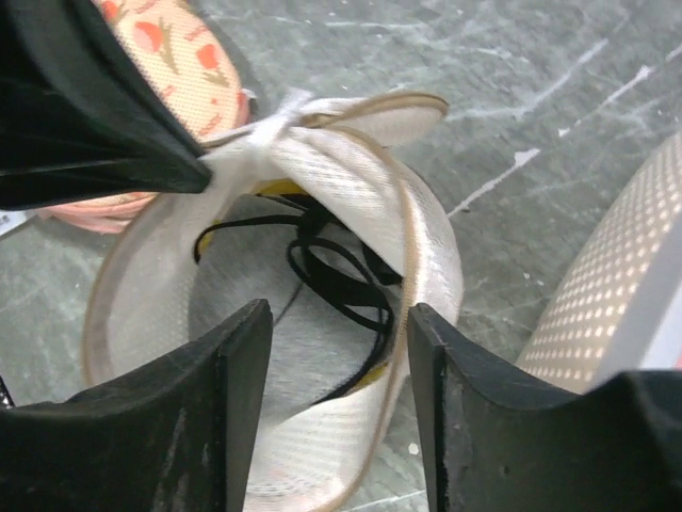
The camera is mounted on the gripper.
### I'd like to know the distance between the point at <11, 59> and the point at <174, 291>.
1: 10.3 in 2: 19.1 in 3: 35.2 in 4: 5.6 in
4

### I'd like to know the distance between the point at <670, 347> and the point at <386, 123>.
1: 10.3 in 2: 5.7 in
2

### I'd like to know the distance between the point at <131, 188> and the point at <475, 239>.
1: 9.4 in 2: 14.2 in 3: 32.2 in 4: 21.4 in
1

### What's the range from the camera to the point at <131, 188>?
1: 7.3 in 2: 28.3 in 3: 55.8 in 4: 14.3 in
1

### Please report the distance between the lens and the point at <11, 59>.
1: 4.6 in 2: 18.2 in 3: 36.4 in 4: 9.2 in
1

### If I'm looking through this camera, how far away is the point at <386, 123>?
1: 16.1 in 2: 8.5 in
2

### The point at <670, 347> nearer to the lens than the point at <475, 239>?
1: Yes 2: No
1

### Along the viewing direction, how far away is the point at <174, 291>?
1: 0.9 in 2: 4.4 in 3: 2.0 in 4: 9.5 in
4

